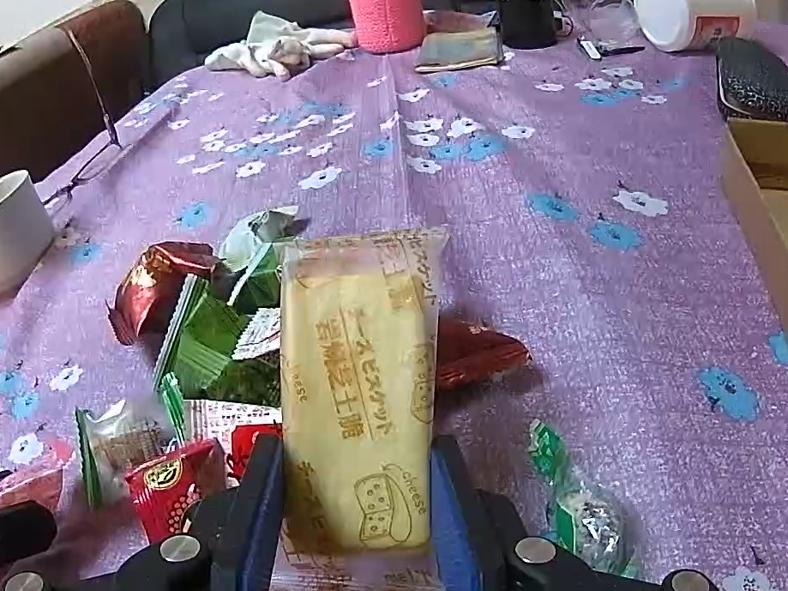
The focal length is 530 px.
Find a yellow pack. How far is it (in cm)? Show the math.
Location: (359, 380)
Edge pixels: (363, 233), (363, 550)
Size in the image = 550 - 233 = 317 px
Actual size ≈ 7.5 cm
Depth = focal length * actual size / size in the image = 530 * 7.5 / 317 = 12.5 cm
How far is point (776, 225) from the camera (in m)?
0.15
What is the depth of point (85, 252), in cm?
33.8
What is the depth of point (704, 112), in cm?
28.7
